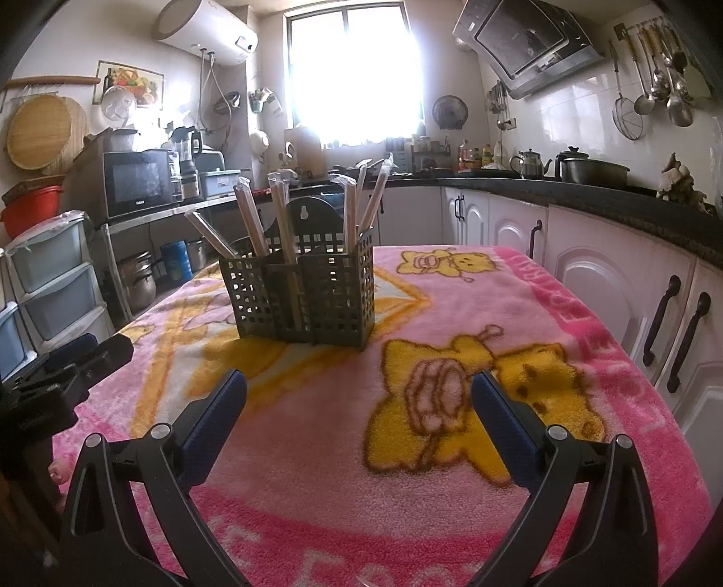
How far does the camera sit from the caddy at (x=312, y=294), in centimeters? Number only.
29.0
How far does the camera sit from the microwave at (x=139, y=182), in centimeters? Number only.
78.5
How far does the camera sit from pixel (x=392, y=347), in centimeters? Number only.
29.5
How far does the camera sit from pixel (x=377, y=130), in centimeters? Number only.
202.3
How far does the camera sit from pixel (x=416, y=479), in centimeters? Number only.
15.0
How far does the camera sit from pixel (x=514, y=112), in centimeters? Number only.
132.6
